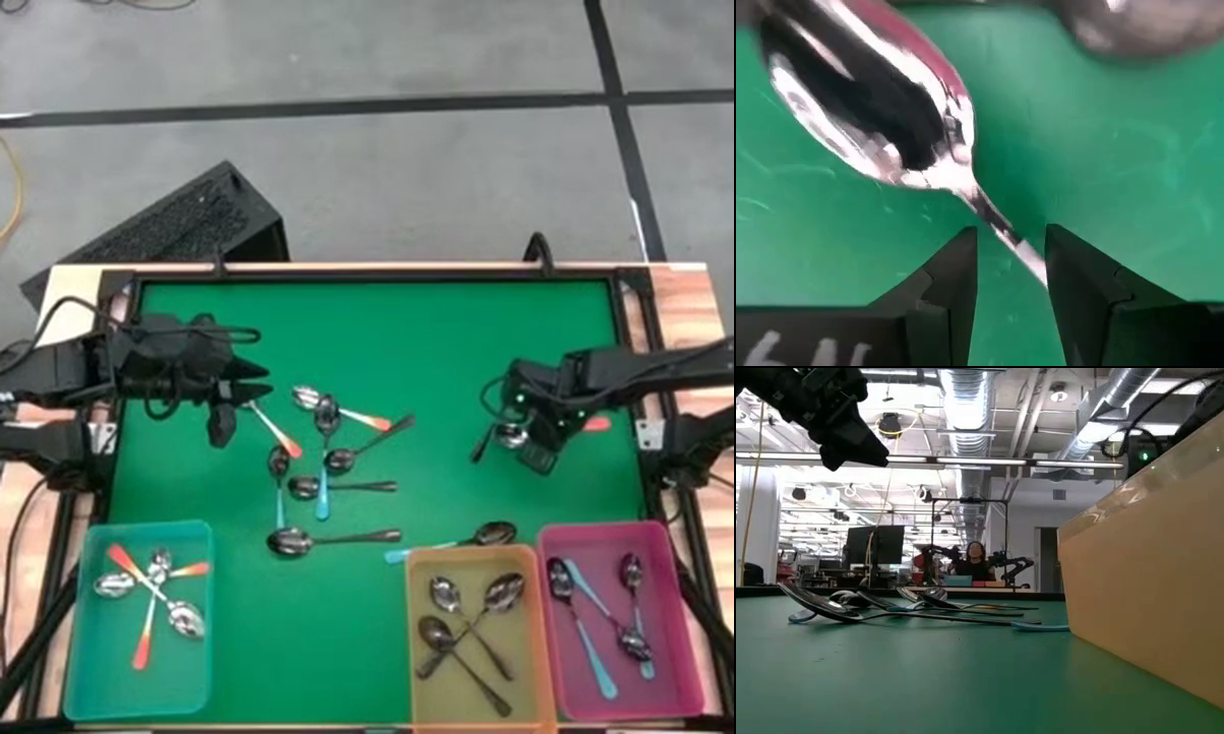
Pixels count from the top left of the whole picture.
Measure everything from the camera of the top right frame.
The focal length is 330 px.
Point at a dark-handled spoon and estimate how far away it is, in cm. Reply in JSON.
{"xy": [886, 107], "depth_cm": 9.9}
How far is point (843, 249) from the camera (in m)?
0.12
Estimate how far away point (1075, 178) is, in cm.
11.4
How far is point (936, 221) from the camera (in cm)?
11.6
